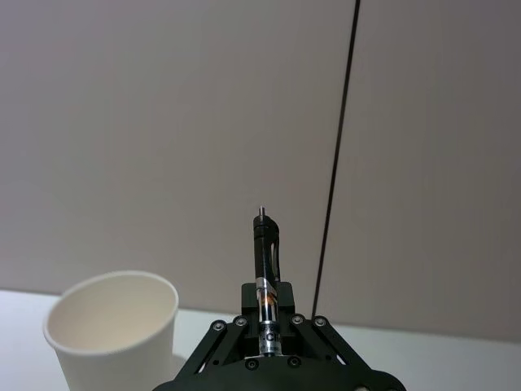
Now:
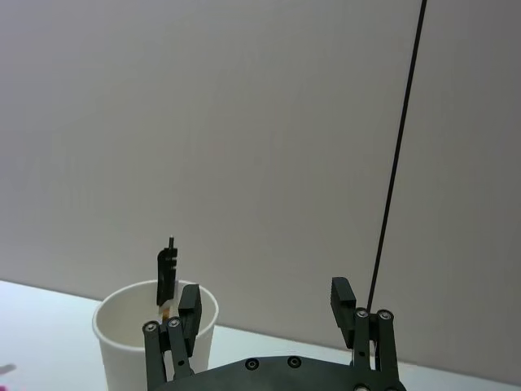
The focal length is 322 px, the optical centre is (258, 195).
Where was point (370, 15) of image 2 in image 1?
out of view
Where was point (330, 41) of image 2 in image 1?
[271, 15]
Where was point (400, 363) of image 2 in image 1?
[352, 333]
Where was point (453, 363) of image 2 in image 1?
[399, 328]
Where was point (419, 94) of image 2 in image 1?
[364, 74]
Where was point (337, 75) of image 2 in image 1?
[281, 53]
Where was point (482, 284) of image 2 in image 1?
[424, 256]
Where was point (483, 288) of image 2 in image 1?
[424, 260]
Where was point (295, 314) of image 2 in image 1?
hidden
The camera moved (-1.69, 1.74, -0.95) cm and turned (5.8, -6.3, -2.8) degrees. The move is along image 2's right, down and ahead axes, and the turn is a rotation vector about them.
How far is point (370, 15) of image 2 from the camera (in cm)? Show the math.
Match in image 1: out of view, so can't triangulate
Depth ≈ 27.5 cm
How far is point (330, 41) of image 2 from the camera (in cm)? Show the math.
Match in image 1: (271, 15)
Lens distortion: small
Corrected for the turn = (271, 15) rotated by (-5.8, 6.3, 2.8) degrees = (313, 55)
Shift in x = 313 − 330 = -17 px
Pixels from centre = 313 − 258 = 55 px
Depth = (focal length × move right − pixels from centre × move ahead) ÷ shift = (322 × (-1.69) − 55 × (-0.95)) ÷ (-17) = (-544.18 − (-52.25)) ÷ (-17) = -491.93 ÷ (-17) = 28.9 cm
